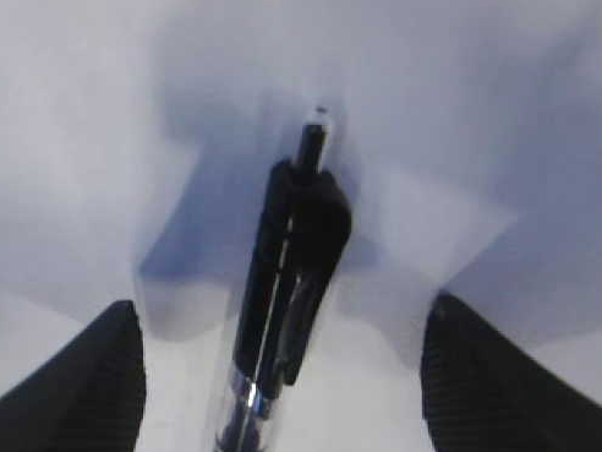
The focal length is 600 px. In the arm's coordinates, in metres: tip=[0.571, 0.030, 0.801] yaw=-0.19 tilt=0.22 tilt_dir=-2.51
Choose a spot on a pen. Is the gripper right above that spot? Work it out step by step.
Pen: at (280, 309)
Where the gripper would land: (278, 315)
Gap right in the image ≈ 0.001 m
Gap up in the image ≈ 0.008 m
Image right, in the arm's axes = (cos(yaw), sin(yaw)) = (cos(-0.19), sin(-0.19)) = (0.982, -0.189)
Image up, in the arm's axes = (-sin(yaw), cos(yaw)) = (0.189, 0.982)
Move = gap right × image right + gap up × image up = 0.001 × (0.982, -0.189) + 0.008 × (0.189, 0.982) = (0.002, 0.008) m
Goal = tip + move = (0.571, 0.030) + (0.002, 0.008) = (0.573, 0.038) m
Length of the move = √(0.002² + 0.008²) = 0.008 m
Lined up (within 0.02 m)? 0.008 < 0.02, so yes
